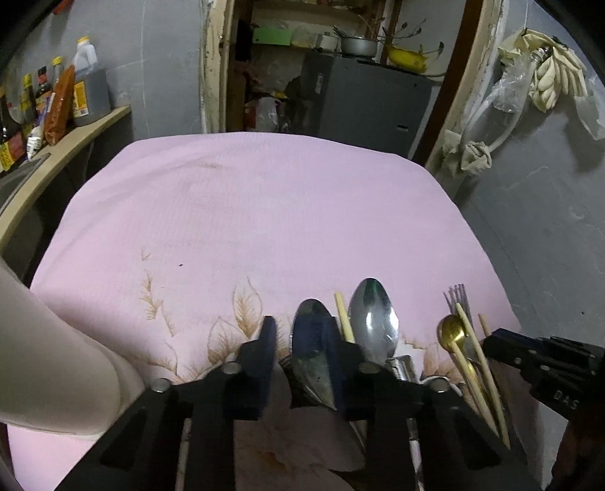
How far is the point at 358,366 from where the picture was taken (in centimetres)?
7.8

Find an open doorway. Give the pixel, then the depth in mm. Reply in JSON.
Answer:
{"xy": [323, 73], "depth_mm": 795}

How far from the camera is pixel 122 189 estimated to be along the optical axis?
17.3 centimetres

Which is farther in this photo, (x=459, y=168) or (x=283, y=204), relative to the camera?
(x=459, y=168)

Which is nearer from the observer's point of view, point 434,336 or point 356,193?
point 434,336

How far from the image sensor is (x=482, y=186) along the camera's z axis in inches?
24.01

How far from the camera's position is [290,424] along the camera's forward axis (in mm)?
92

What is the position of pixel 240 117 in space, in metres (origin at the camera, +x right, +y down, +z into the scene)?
(-0.375, -0.802, 1.279)

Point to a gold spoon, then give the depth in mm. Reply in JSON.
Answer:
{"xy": [451, 334], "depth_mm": 135}

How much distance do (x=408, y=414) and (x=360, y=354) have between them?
3.6cm

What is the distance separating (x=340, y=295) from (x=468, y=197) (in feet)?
2.64

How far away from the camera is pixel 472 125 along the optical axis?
0.44 metres

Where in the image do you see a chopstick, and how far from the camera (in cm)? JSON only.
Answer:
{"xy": [344, 318], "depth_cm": 13.5}

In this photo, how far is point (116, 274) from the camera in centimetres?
12.5

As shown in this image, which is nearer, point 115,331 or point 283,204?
point 115,331

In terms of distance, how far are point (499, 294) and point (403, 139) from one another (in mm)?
1036

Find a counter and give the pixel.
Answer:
[84, 130]

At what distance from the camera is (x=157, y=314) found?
0.12 m

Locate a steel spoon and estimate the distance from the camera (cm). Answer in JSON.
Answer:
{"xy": [309, 314], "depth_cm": 11.6}

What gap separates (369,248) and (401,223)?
59 millimetres

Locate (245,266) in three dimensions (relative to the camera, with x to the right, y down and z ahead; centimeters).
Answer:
(-3.7, 1.3, 15.1)

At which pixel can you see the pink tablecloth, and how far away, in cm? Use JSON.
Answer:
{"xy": [265, 211], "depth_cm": 18.8}

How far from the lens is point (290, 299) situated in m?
0.14
